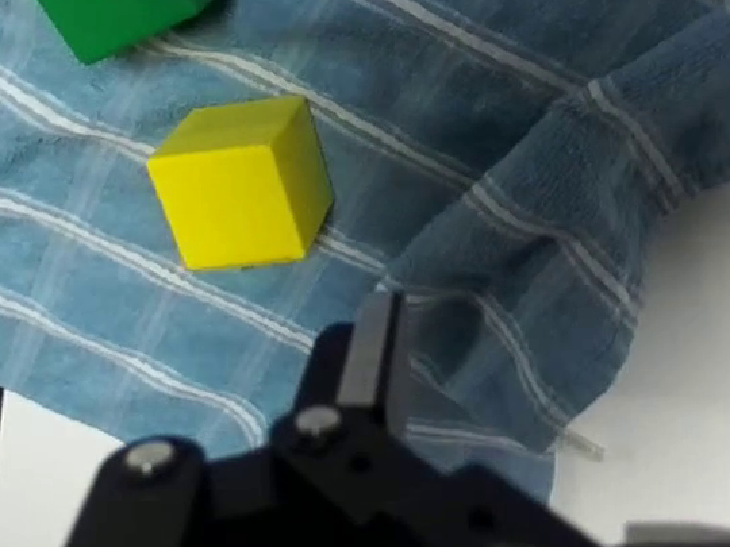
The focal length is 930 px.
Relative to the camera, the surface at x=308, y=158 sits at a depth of 37.2 centimetres.
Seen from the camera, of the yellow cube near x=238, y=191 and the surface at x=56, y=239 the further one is the surface at x=56, y=239.
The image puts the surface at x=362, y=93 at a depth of 36.8 centimetres.
